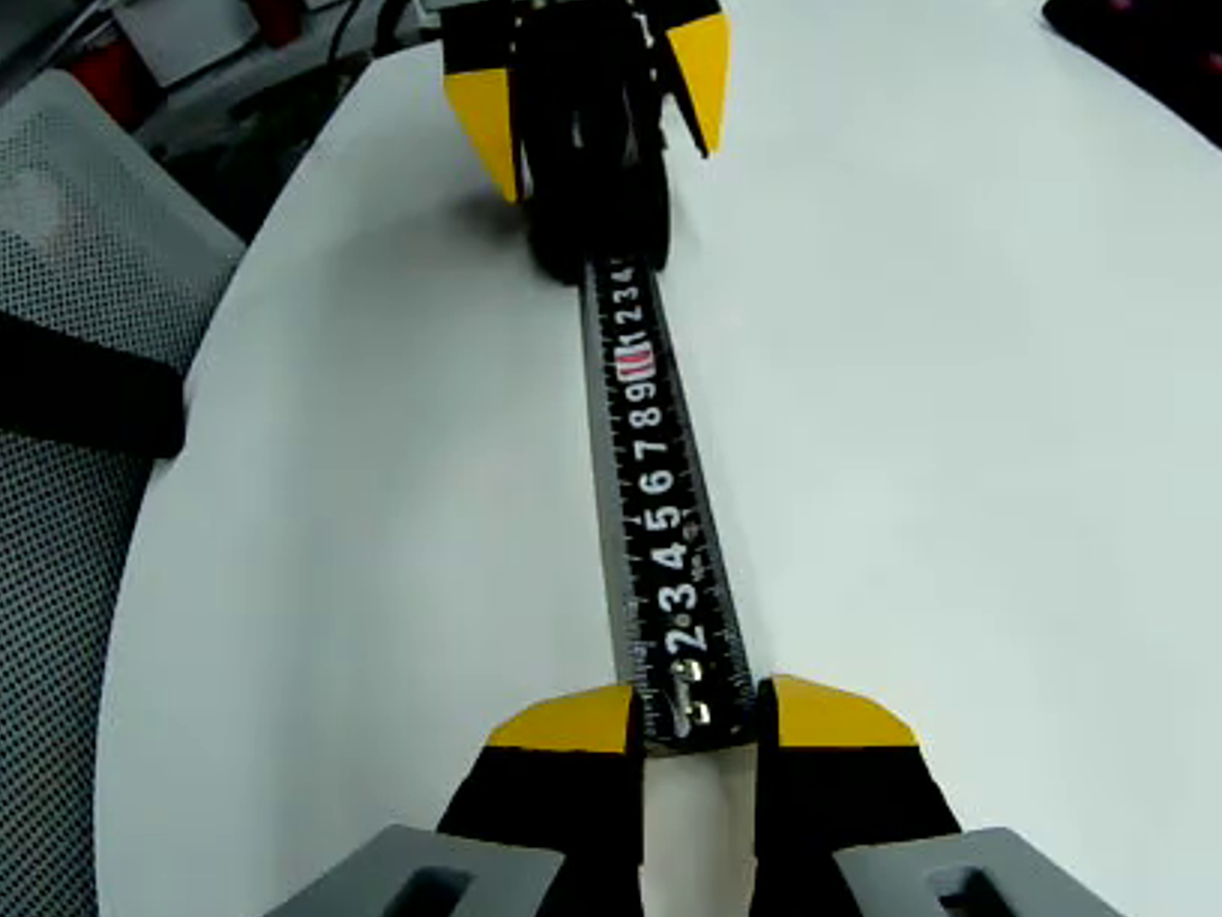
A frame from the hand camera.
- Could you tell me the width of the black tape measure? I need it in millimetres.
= 25
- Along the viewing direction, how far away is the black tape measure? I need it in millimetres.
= 116
